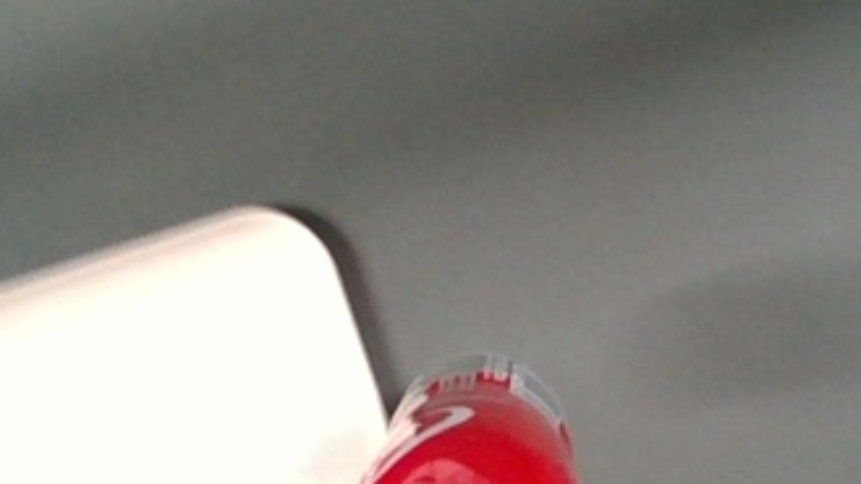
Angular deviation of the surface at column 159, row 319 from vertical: 87°
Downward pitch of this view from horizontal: 81°
